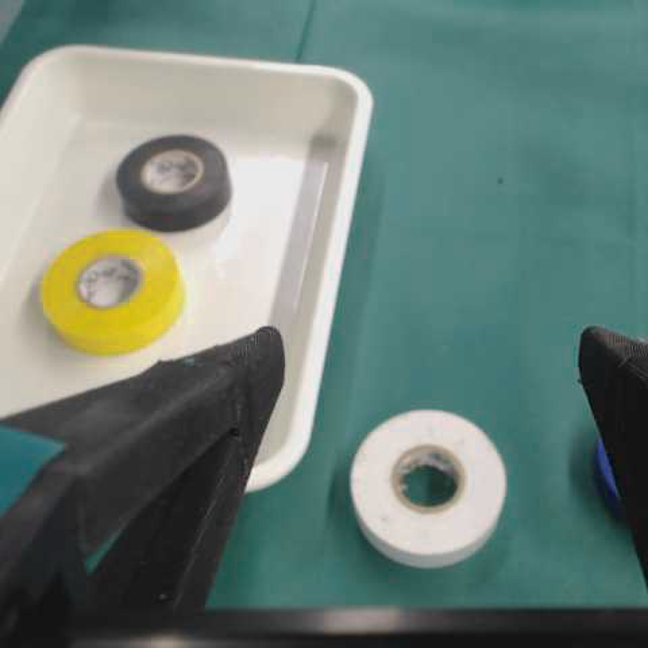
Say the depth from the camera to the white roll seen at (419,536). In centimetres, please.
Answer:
Its depth is about 40.4 centimetres.
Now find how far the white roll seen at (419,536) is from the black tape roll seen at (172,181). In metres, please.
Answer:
That's roughly 0.267 metres.
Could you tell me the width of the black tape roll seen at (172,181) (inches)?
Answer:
It's about 2.5 inches across.
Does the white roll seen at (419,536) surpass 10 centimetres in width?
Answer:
no
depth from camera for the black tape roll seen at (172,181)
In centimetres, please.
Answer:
Close to 52.2 centimetres.
